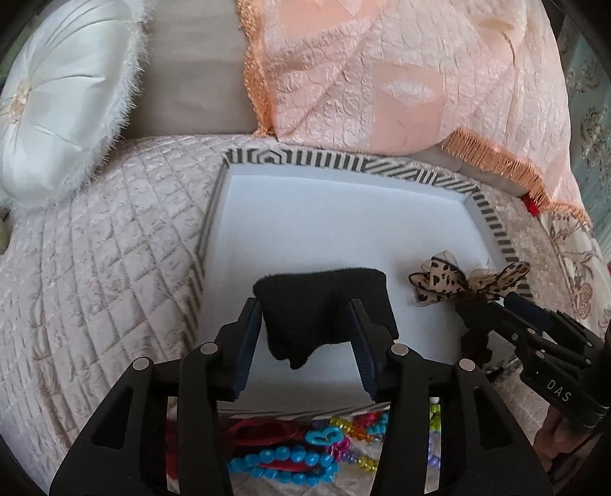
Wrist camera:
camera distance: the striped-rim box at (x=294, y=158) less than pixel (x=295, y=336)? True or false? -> False.
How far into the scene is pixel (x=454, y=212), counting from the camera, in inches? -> 10.5 in.
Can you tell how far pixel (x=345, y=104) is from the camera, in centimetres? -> 27.7 cm.
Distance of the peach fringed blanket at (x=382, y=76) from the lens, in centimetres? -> 23.8 cm.
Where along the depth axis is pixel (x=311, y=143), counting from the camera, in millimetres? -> 308 mm.
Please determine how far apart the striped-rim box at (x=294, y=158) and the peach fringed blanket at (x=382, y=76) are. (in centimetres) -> 17.7 cm.
